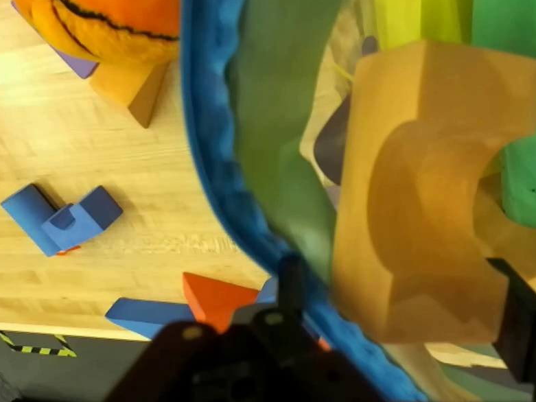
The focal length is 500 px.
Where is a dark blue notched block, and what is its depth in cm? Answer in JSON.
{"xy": [83, 219], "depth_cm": 51.0}
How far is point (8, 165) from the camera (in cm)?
55.2
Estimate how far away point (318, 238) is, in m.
0.165
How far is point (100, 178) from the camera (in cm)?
52.3
